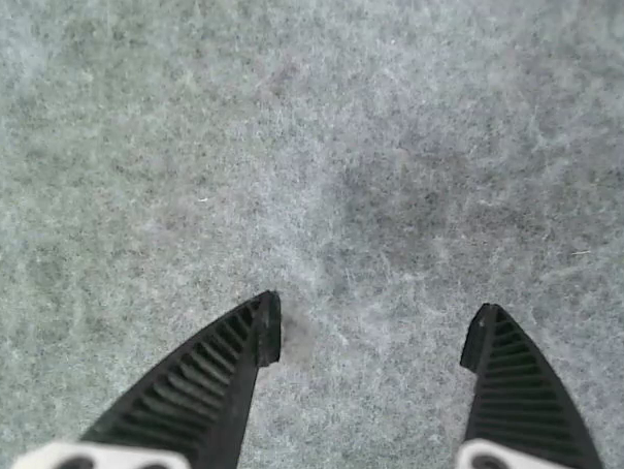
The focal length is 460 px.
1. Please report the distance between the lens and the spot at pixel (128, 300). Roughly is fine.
Roughly 17 centimetres.
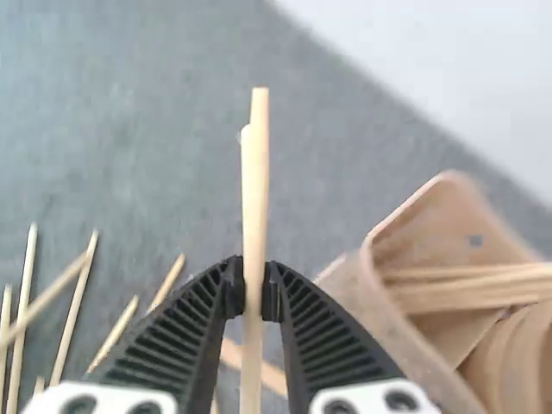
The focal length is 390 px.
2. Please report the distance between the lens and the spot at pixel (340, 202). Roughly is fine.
Roughly 36 centimetres.
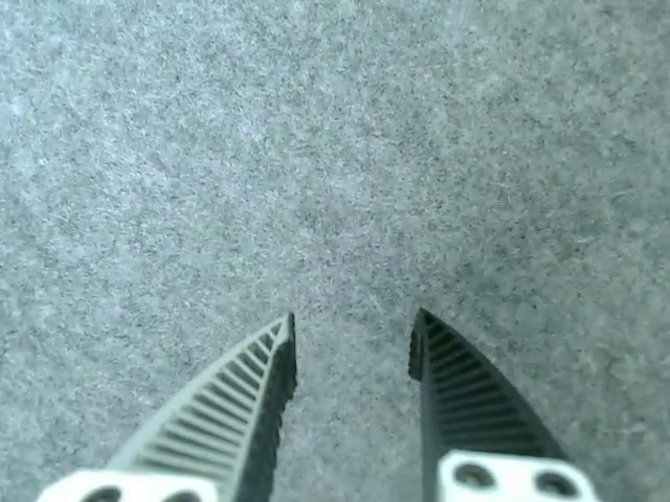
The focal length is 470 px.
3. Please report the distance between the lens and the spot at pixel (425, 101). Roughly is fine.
Roughly 21 centimetres.
